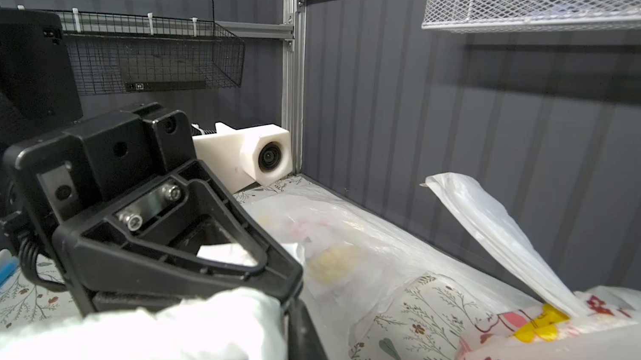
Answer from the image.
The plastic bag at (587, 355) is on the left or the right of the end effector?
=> That's right.
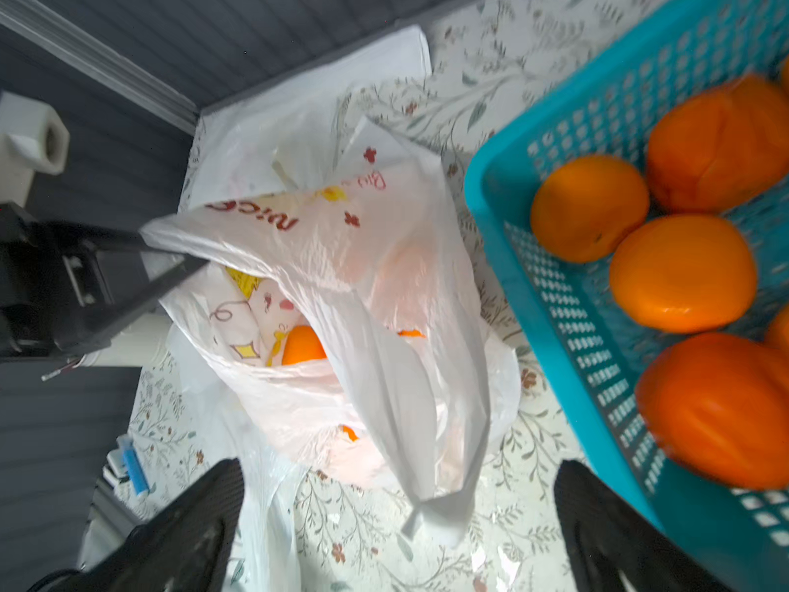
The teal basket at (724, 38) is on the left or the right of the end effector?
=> That's right.
